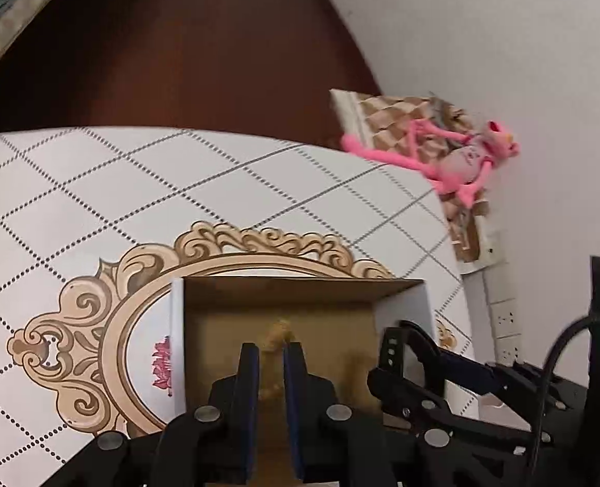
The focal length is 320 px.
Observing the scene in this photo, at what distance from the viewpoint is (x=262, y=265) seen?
0.25 meters

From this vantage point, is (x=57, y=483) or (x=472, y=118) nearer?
(x=57, y=483)

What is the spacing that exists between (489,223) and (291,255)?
684 mm

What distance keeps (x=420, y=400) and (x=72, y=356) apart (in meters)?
0.22

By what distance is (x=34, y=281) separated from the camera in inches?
6.77

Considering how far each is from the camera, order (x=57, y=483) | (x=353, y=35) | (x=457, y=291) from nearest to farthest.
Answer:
(x=57, y=483)
(x=457, y=291)
(x=353, y=35)

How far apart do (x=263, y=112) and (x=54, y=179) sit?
82.2cm

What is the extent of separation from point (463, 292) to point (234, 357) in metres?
0.28

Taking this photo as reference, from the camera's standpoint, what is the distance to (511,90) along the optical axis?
616 mm

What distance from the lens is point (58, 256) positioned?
0.19 meters

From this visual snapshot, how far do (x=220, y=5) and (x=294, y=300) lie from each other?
151.1 cm

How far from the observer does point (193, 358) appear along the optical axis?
19.9 centimetres

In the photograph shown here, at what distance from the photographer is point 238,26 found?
1.10 meters

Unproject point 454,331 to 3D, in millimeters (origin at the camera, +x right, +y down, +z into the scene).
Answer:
(176, 95, 318)

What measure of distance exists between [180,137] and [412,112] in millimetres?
716

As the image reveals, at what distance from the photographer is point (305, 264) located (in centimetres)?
27.1

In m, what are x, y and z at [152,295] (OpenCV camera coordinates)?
(-0.106, 0.037, 0.209)

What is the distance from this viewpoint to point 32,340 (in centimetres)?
15.7

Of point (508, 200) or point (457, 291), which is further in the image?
point (508, 200)

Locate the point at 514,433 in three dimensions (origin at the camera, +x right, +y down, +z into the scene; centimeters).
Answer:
(10.2, 8.3, 10.2)

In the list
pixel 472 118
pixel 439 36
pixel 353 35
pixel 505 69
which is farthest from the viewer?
pixel 353 35

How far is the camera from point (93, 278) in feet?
0.64

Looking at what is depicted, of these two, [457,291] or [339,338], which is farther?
[457,291]
